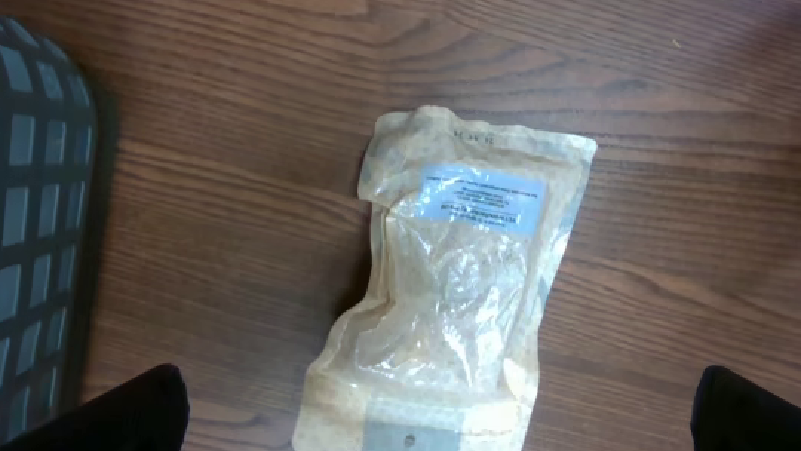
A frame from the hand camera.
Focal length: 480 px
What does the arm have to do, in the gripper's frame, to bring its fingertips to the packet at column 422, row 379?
Left: 0.6 cm, down: 14.1 cm and forward: 15.1 cm.
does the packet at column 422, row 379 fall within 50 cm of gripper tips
Yes.
